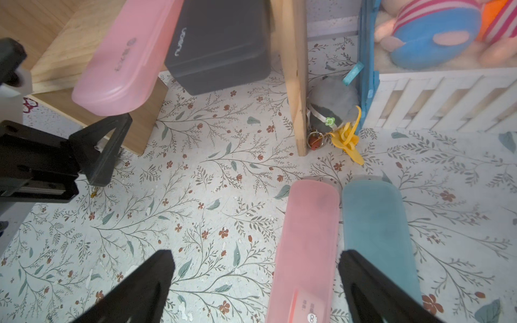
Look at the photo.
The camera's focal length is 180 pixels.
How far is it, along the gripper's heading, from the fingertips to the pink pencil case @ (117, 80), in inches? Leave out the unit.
3.5
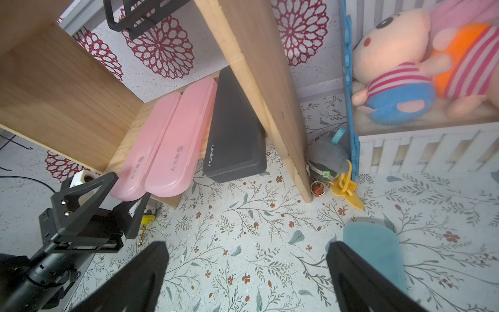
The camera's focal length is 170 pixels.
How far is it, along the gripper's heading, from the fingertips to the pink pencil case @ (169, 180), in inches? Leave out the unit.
4.8
